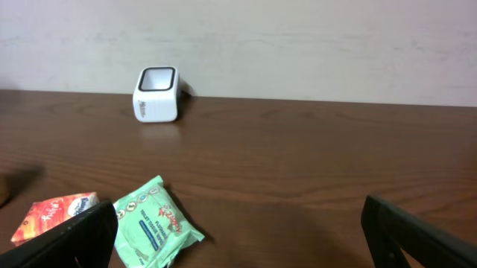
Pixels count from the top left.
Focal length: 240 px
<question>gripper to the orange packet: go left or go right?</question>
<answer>Left</answer>
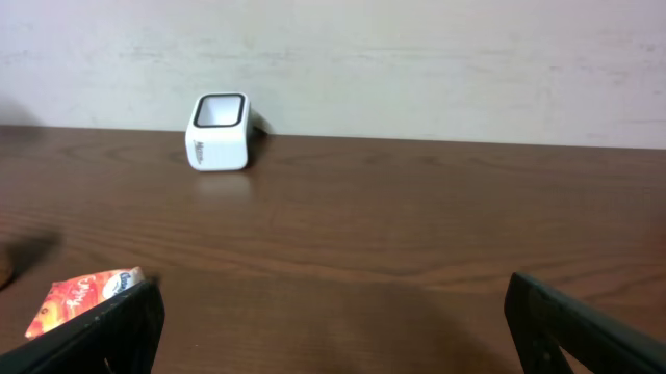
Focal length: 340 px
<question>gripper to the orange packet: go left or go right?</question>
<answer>Left</answer>
